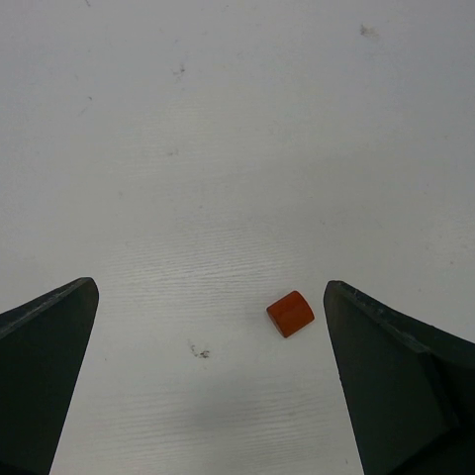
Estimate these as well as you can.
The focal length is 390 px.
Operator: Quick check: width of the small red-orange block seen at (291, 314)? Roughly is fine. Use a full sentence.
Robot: To fit around the small red-orange block seen at (291, 314), the fingers should spread 3 centimeters.
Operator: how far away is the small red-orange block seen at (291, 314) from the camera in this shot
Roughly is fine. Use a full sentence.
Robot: In camera coordinates, the small red-orange block seen at (291, 314) has a depth of 31 centimeters.
